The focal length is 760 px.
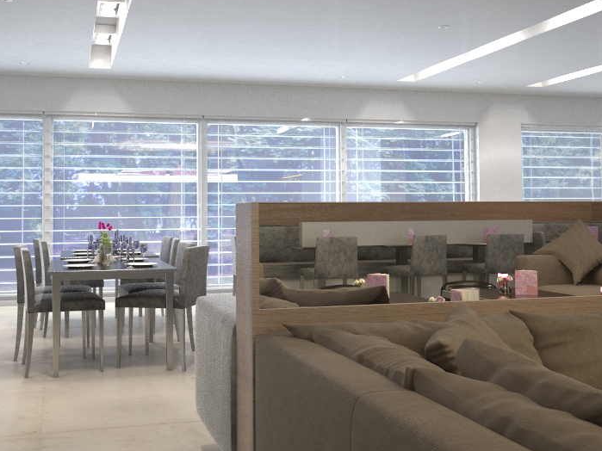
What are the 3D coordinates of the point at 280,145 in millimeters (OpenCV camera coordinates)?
(-251, -977, 9187)

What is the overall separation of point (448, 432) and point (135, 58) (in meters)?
6.69

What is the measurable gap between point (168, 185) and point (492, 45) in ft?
12.8

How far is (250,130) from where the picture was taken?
29.8 ft

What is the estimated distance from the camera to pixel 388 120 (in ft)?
31.1

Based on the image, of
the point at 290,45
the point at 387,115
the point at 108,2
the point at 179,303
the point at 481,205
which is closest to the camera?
the point at 481,205

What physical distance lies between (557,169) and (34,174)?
6718 millimetres

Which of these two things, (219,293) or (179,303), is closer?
(179,303)

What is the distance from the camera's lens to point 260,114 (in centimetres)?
894

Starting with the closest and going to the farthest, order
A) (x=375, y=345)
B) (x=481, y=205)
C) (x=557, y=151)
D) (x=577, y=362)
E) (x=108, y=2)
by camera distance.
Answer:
1. (x=375, y=345)
2. (x=577, y=362)
3. (x=481, y=205)
4. (x=108, y=2)
5. (x=557, y=151)

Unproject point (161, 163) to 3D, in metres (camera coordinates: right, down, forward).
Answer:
(-1.62, -0.71, 8.77)

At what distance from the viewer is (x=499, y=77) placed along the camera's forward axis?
8.70 m

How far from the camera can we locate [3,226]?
27.1ft

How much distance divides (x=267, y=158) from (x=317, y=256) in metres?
6.86

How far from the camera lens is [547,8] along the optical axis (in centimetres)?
571

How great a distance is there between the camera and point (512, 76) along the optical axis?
339 inches

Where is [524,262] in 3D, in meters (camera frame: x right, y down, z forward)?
(0.74, 0.12, 2.57)

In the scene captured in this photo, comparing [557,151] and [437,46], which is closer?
[437,46]

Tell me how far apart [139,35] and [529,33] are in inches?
134

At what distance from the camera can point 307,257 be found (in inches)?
92.3

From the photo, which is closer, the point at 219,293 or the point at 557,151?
the point at 219,293

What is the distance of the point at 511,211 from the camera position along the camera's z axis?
8.37 feet

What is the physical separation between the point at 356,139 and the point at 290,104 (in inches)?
39.1
